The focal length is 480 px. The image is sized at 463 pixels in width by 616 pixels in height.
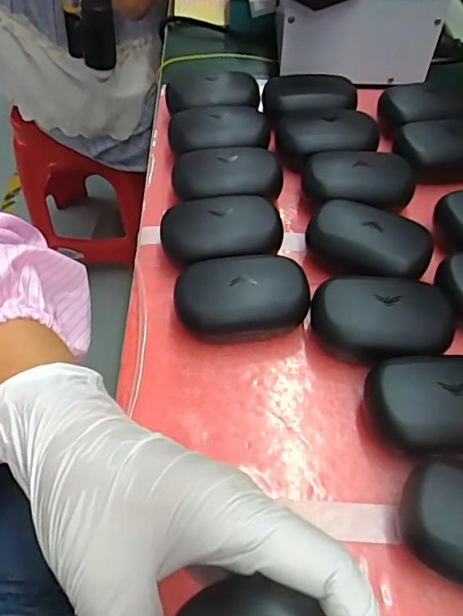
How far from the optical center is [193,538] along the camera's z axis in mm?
151

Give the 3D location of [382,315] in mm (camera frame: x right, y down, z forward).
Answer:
(92, 5, 296)

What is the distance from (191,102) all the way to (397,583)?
1.310 feet

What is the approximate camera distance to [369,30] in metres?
0.48

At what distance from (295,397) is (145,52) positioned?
861 millimetres

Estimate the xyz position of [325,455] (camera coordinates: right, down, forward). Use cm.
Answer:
(5.4, 8.5, 27.3)

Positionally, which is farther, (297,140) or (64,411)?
(297,140)

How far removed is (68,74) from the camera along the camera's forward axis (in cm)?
89.1

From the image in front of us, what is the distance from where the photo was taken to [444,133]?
40.8 cm

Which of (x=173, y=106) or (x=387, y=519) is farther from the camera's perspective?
(x=173, y=106)

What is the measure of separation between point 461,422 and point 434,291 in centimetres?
9.1

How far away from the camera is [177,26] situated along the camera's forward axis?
2.052ft

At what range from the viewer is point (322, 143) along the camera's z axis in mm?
405

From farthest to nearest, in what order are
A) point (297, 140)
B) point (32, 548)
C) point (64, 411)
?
1. point (297, 140)
2. point (32, 548)
3. point (64, 411)

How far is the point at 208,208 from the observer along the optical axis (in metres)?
0.35

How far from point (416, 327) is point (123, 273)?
3.663 ft

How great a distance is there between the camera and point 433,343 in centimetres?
29.2

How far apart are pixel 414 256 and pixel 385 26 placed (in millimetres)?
279

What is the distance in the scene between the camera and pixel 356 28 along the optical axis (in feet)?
1.56

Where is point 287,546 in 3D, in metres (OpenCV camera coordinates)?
(0.017, 0.074, 0.147)

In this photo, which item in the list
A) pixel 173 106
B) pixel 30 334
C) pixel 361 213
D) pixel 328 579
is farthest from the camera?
pixel 173 106

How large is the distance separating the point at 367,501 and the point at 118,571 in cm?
15.5

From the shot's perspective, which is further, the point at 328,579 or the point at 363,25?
the point at 363,25
